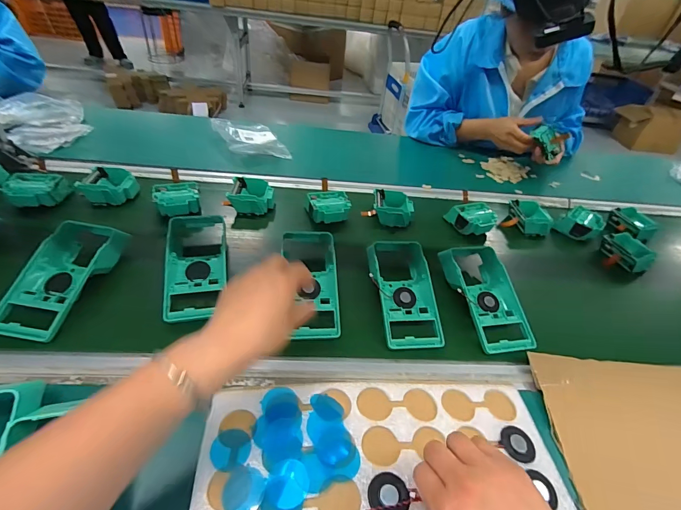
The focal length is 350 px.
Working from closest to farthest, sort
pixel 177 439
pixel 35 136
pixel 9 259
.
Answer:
1. pixel 177 439
2. pixel 9 259
3. pixel 35 136

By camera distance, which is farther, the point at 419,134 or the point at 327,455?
the point at 419,134

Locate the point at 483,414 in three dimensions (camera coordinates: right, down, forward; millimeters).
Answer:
(147, 165, 363)

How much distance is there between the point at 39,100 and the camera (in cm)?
86.5

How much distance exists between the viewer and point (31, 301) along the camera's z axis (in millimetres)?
456

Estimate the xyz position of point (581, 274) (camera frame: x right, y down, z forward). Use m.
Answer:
(0.523, 0.043, 0.761)

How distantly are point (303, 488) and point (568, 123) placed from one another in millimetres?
1198

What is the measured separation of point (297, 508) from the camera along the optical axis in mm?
284

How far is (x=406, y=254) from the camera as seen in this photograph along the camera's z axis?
60.0cm

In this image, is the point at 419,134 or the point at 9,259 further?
the point at 419,134

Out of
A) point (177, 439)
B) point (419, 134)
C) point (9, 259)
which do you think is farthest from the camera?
point (419, 134)

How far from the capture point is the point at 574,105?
100.1cm

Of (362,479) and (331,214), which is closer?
(362,479)

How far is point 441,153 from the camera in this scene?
3.289ft

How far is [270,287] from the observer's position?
0.997 feet

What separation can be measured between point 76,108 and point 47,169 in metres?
0.38

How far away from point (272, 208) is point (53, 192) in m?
0.38

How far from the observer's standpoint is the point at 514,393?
0.39 m

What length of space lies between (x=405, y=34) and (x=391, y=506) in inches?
95.25

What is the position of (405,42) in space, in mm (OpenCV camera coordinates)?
(392, -1278, 2103)

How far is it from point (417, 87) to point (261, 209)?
682mm

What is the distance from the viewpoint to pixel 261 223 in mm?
671

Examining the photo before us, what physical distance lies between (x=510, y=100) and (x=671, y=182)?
1.941 ft
